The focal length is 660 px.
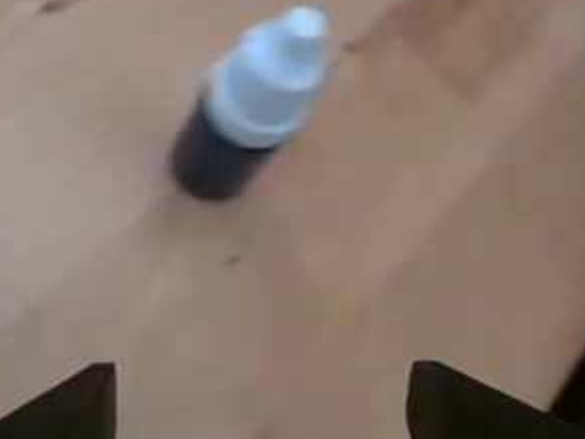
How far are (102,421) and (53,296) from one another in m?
0.033

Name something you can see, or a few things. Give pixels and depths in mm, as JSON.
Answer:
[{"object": "small dark food coloring bottle", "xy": [252, 81], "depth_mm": 111}]

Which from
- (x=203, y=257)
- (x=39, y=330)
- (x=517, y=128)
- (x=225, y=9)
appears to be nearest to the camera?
(x=39, y=330)

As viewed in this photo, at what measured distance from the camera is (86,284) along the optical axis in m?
0.125

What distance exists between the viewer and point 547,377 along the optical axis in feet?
0.542

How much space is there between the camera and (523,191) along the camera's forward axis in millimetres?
184

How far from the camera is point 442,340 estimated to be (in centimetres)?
15.6

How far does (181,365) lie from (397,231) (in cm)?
6.3

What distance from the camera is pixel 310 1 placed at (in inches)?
6.97

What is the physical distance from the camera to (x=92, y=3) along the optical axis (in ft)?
0.490

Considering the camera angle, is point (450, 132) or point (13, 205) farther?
point (450, 132)

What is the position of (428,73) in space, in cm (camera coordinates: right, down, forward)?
(3.5, -3.8, 18.5)

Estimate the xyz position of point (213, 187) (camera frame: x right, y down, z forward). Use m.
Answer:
(-0.017, -0.007, 0.138)

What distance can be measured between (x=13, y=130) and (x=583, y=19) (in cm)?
17.5

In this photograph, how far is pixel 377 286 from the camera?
0.154 meters

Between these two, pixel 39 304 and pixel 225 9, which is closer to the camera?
pixel 39 304

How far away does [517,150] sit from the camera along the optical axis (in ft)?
0.617

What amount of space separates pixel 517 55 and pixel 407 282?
8.3 centimetres
